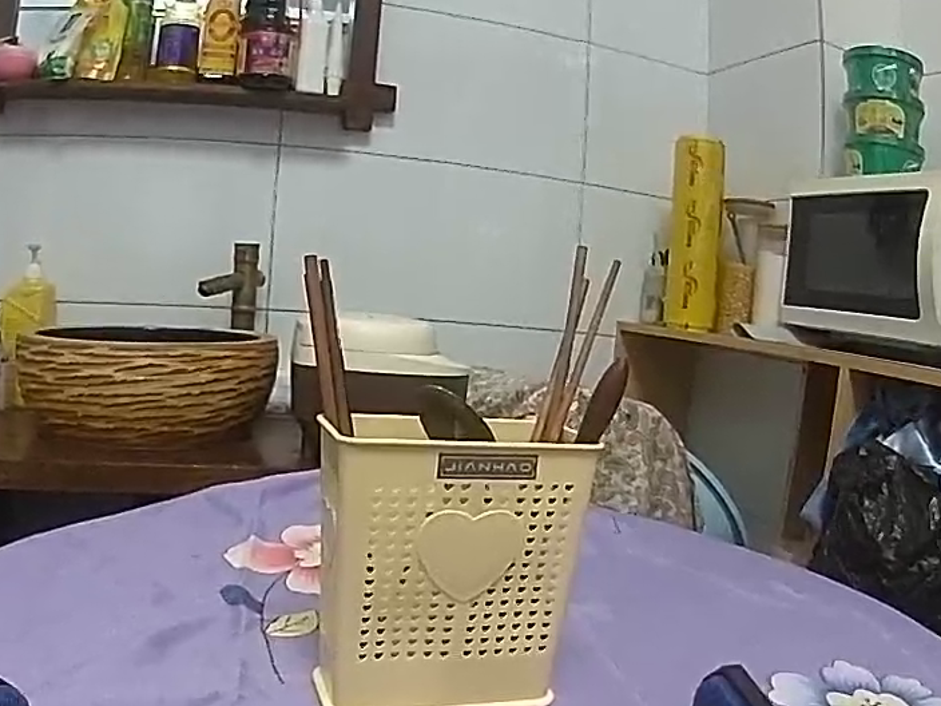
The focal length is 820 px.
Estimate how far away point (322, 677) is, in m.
0.45
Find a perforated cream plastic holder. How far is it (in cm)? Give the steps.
Position in the image: (437, 568)
Opposite edges: (324, 567), (573, 571)
Span in the image = √((573 - 324)² + (571 - 567)²) = 249 px
Real span ≈ 13.4 cm
Distance = focal length · real span / span in the image = 820 · 13.4 / 249 = 44.1 cm
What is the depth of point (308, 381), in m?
1.03
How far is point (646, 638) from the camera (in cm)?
54.4
